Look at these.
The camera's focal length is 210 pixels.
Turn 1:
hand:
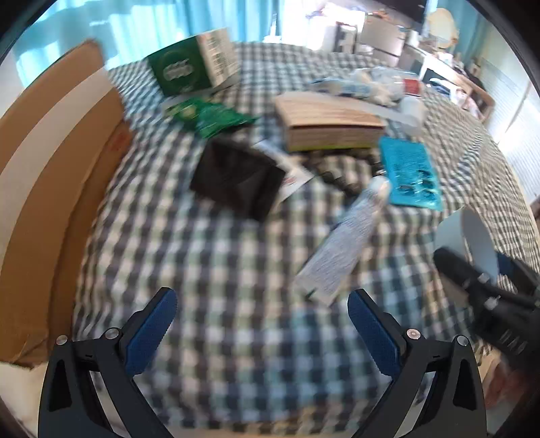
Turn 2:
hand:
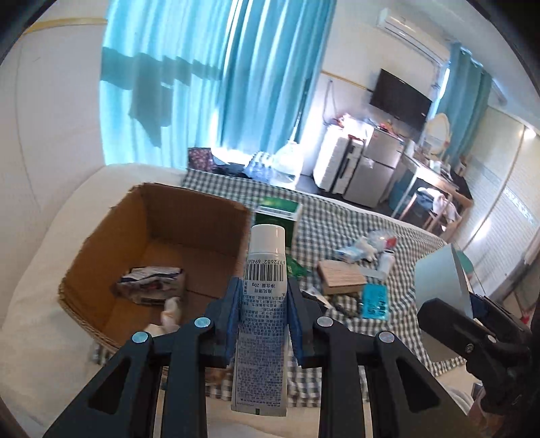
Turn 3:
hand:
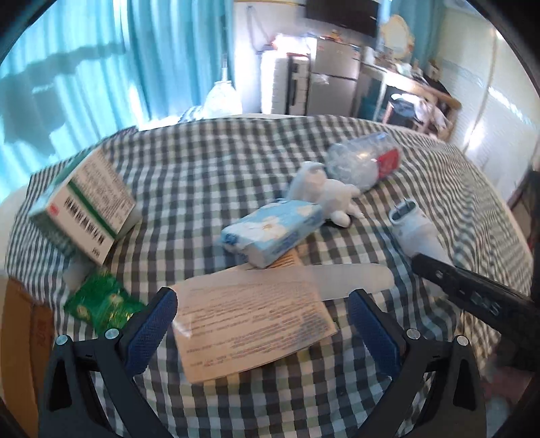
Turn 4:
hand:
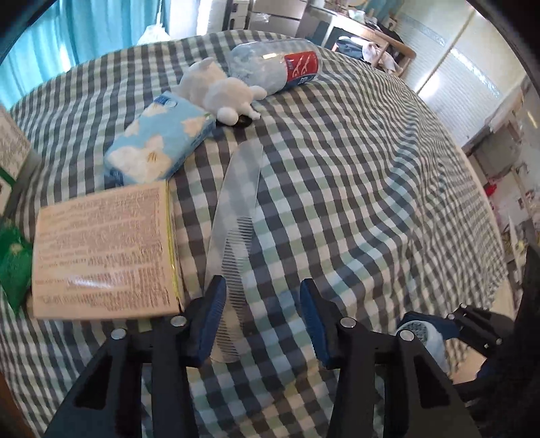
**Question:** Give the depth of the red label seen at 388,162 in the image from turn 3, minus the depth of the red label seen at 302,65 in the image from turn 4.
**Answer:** 0.042 m.

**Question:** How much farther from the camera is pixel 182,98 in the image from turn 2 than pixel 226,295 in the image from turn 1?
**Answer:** 0.912 m.

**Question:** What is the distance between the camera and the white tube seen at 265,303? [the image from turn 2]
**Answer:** 0.100 m.

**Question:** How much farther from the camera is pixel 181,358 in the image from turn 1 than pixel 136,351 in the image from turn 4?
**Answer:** 0.048 m.

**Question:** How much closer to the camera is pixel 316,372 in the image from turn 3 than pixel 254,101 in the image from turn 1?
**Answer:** 0.099 m.

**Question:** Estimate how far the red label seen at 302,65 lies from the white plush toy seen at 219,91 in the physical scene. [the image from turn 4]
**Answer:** 0.093 m.

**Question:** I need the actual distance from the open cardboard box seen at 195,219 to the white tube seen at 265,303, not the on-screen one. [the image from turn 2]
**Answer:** 0.303 m.

